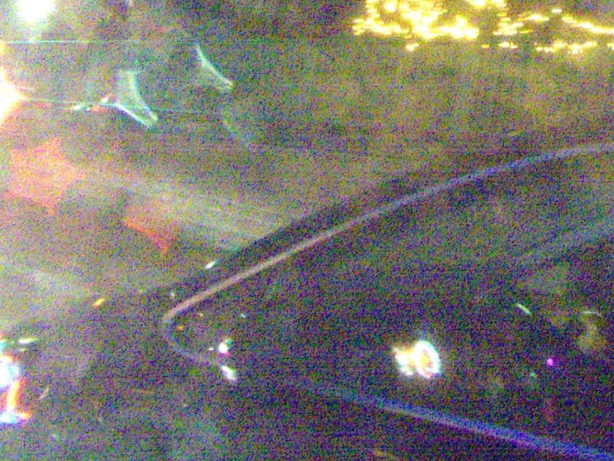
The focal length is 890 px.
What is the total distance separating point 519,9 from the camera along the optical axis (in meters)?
17.6

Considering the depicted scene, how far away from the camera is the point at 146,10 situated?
1005 inches

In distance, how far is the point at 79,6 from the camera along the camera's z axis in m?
52.2

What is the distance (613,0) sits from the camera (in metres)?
23.6

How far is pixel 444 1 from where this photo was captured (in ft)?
58.1

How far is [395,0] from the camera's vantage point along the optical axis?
18442mm

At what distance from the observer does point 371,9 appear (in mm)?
19157

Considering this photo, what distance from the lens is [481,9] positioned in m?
17.3
